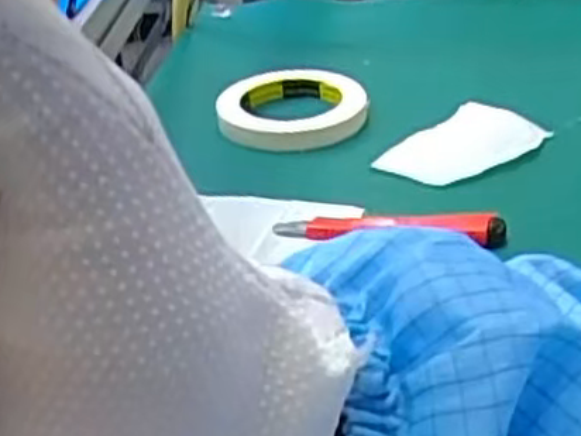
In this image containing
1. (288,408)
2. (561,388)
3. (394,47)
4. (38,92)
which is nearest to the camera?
(38,92)

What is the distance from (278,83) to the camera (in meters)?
0.75

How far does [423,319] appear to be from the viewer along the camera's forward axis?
173mm

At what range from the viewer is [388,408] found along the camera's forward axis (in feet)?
0.57

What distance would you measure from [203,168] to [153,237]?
58.8 centimetres

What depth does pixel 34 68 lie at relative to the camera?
0.389 ft

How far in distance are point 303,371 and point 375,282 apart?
35mm

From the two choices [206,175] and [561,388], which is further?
[206,175]

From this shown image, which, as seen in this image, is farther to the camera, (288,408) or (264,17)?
(264,17)

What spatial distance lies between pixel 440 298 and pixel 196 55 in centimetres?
69.7

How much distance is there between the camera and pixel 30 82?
119 mm

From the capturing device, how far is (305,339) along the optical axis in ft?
0.51

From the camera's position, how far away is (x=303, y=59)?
0.80 meters

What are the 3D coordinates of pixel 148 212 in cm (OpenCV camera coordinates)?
(-1.9, -0.1, 13.2)

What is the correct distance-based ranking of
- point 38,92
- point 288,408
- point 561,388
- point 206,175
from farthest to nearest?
point 206,175
point 561,388
point 288,408
point 38,92

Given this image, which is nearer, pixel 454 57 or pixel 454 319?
pixel 454 319

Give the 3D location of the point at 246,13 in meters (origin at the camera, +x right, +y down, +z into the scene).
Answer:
(-0.041, -0.190, 0.924)

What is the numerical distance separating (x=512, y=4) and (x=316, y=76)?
237 mm

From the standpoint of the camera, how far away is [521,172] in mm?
634

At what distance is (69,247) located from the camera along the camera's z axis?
0.13 meters

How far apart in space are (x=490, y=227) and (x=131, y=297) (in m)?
0.45

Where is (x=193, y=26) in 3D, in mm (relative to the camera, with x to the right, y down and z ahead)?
(-90, -178, 922)

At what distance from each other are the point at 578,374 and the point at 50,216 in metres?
0.10
